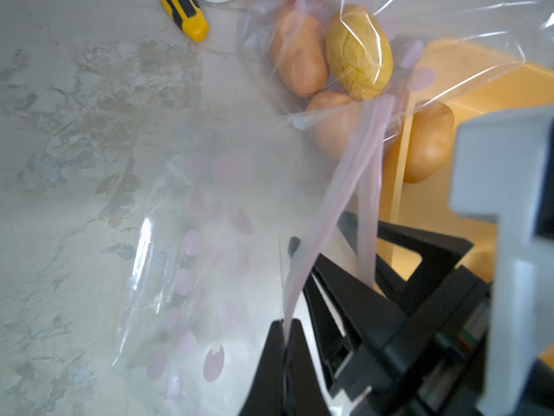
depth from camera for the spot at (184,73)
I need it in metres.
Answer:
Approximately 0.285 metres.
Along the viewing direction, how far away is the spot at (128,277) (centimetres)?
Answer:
Estimated at 26.3 centimetres.
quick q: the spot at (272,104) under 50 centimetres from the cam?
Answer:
yes
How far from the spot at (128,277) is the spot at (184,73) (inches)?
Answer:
I'd say 9.1 inches.
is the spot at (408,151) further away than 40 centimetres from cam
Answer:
no
